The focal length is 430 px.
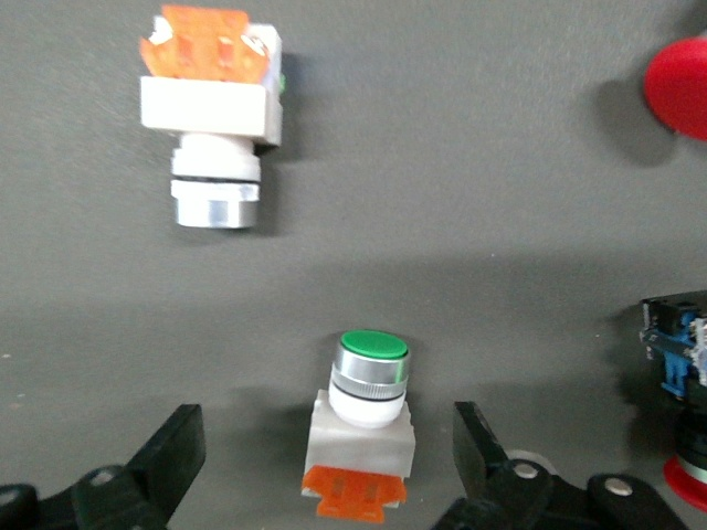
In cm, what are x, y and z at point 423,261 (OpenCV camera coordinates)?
(2.6, -0.3, 16.4)

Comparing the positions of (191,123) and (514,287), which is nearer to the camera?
(191,123)

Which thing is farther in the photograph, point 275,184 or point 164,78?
point 275,184

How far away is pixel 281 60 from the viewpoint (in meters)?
0.15

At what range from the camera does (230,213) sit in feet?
0.46

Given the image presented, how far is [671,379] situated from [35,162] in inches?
9.71

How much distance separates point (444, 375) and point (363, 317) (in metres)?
0.04

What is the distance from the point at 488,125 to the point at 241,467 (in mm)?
169

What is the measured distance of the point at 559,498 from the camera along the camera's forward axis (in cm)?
10.1

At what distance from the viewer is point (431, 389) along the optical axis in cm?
17.4

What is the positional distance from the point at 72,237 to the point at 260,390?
0.306 feet

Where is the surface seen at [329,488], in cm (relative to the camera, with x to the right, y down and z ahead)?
(-1.0, 7.7, 15.0)

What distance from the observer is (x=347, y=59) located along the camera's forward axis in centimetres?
15.1

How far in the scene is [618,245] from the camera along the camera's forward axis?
16.3 cm

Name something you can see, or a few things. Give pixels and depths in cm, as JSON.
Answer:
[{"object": "green-capped white button", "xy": [370, 409], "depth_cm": 14.8}]

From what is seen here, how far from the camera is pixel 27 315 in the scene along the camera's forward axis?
0.17 metres

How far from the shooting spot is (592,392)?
0.17 m

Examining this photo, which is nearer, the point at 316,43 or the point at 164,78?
the point at 164,78
